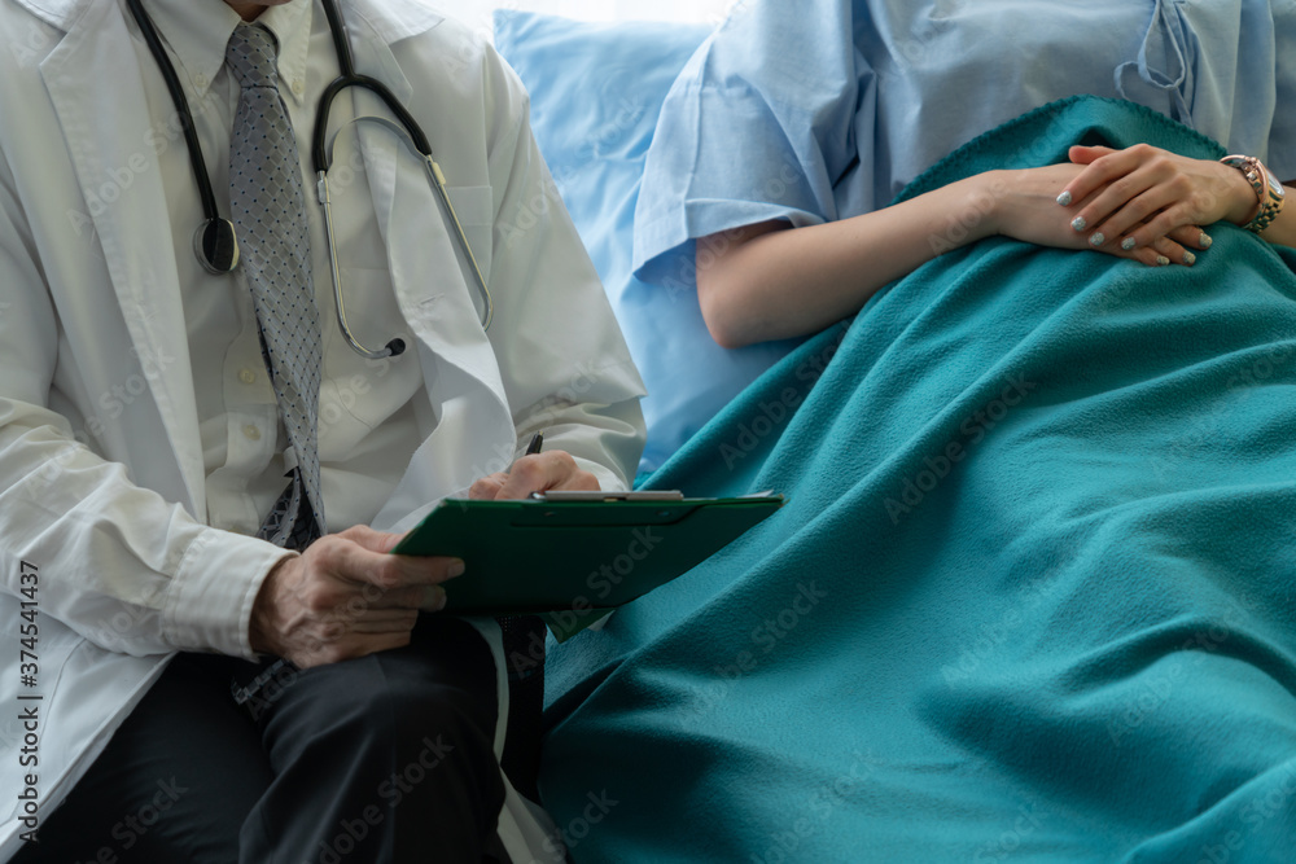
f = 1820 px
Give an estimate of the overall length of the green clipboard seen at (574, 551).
about 0.9ft
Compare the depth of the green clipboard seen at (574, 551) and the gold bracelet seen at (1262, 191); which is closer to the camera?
the green clipboard
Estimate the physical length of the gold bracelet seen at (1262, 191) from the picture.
about 0.2ft
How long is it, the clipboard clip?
about 0.3ft
